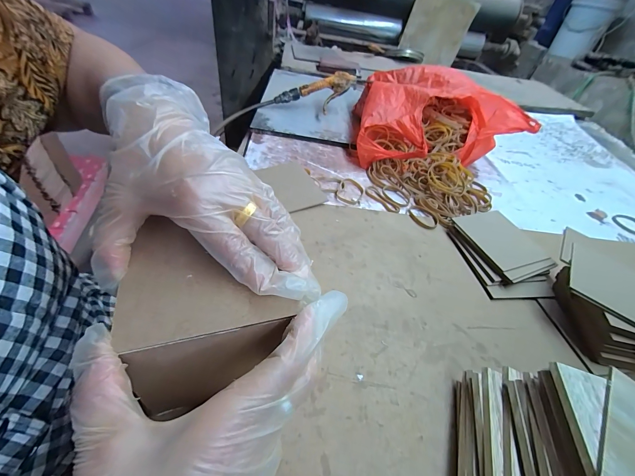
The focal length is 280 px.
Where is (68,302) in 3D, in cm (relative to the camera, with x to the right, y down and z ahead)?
(-20.9, 5.4, 23.4)

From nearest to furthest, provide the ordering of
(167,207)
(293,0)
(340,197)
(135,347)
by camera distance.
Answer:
(135,347)
(167,207)
(340,197)
(293,0)

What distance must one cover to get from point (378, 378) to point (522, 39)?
1758mm

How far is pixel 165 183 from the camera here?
0.551 feet

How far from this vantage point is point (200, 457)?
11.7cm

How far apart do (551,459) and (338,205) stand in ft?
1.145

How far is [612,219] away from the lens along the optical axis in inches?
22.01

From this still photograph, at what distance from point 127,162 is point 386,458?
0.286 metres

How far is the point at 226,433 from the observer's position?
0.404ft

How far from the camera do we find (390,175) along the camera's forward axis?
520 millimetres

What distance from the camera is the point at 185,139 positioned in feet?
0.606

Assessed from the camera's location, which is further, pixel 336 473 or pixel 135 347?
pixel 336 473

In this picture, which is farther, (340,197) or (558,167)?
(558,167)

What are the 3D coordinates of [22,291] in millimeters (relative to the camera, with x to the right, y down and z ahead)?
(-179, 32, 169)

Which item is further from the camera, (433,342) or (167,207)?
(433,342)

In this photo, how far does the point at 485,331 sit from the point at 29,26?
51.2 centimetres

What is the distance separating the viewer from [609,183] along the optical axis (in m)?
0.683

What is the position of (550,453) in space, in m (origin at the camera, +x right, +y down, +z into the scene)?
(0.165, 0.152, 0.197)

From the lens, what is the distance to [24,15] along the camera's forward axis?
0.216m

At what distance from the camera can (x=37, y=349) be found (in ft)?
0.607

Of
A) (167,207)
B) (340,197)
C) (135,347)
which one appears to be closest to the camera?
(135,347)

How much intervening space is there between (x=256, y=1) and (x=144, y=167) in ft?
3.835

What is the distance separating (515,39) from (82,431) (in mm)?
1896
